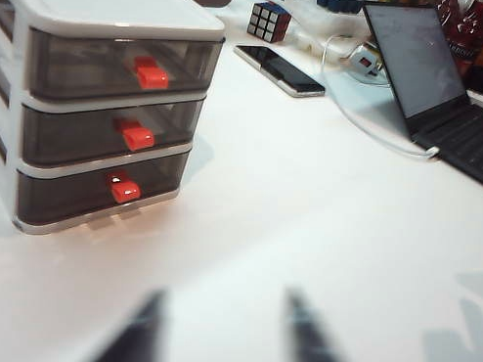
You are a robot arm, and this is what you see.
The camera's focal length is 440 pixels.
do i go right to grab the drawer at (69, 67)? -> no
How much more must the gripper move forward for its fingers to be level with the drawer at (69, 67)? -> Estimated 7.0 inches.
